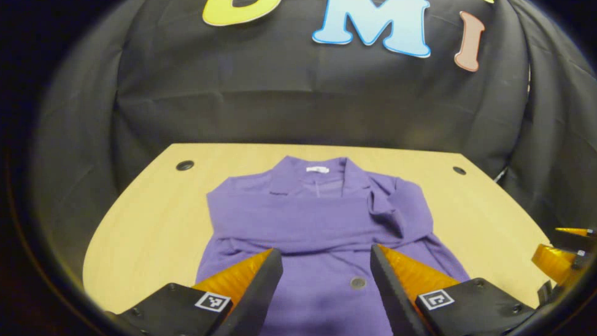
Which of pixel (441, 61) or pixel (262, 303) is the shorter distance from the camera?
Pixel (262, 303) sits closer.
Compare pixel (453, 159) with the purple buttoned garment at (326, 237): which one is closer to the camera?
Should be the purple buttoned garment at (326, 237).
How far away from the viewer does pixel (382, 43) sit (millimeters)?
It's 458 mm away.
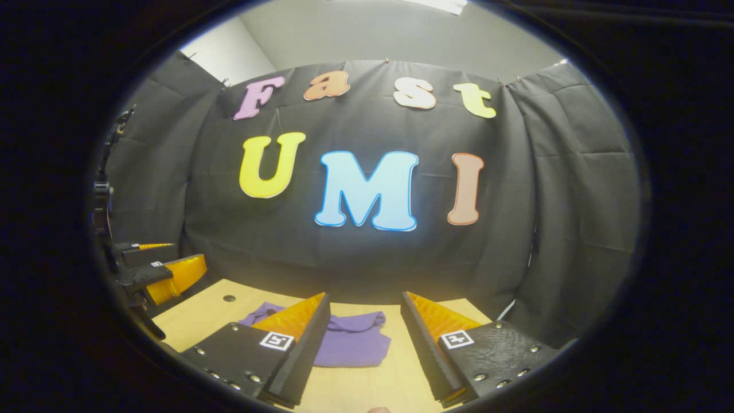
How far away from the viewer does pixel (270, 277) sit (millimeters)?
It's 631 mm away.
